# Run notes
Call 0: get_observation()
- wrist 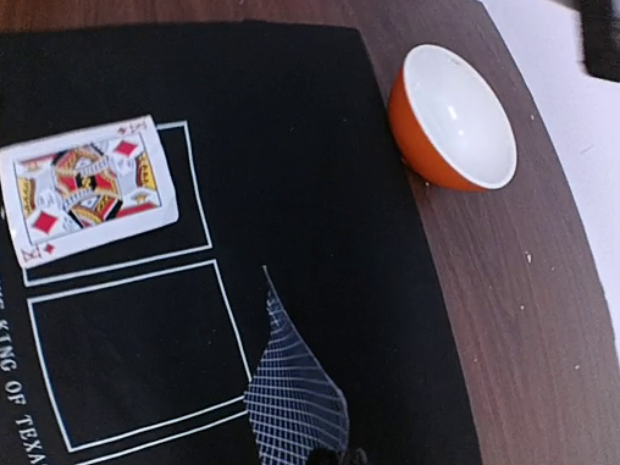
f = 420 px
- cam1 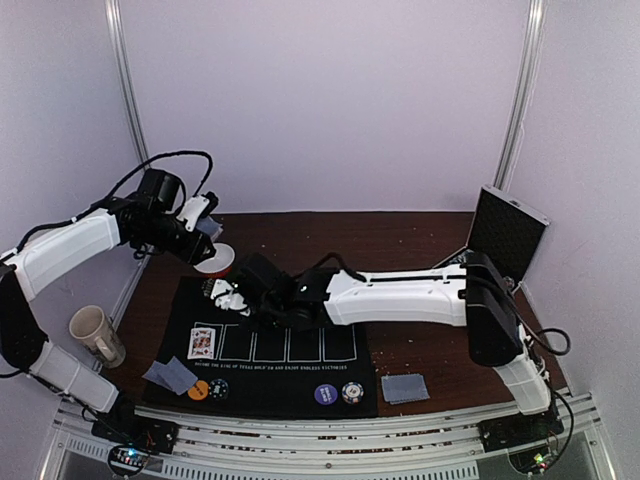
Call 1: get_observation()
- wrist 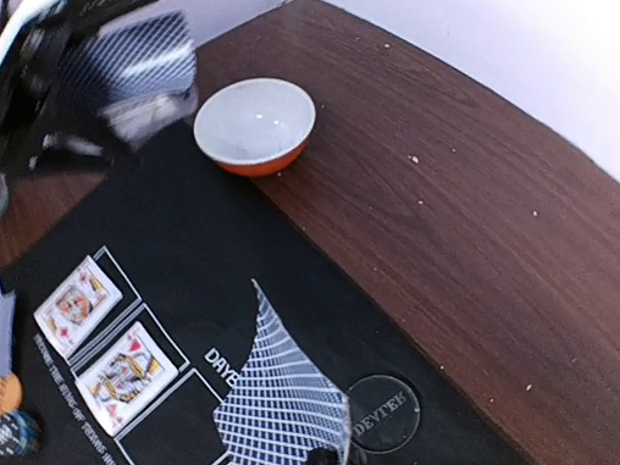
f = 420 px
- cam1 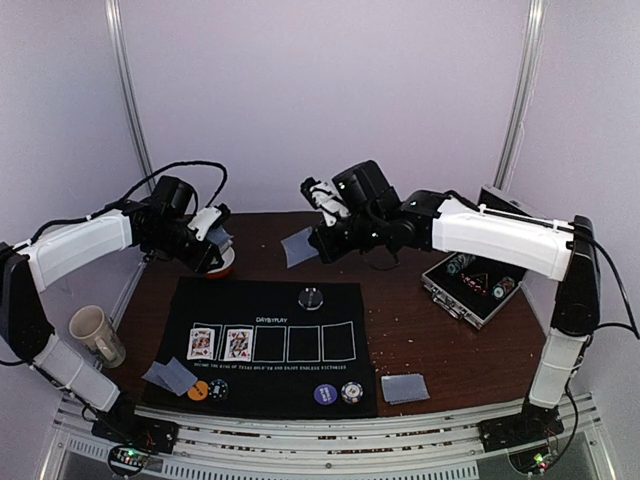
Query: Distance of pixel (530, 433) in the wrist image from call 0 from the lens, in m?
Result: Depth: 0.294 m.
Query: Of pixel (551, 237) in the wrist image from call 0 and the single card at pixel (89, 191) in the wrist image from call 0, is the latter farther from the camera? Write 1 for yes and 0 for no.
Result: 0
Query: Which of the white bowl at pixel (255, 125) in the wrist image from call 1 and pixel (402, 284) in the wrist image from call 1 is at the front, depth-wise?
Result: Closer: pixel (402, 284) in the wrist image from call 1
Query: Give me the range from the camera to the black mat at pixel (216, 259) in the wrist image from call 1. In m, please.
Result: The depth is 0.364 m.
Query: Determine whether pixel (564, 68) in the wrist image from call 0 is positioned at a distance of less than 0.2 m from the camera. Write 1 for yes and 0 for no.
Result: 0
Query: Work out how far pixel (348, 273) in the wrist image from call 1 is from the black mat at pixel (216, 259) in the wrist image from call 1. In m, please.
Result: Somewhere around 0.117 m.
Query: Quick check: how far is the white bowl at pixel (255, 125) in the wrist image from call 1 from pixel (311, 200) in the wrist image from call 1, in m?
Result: That's roughly 0.107 m.
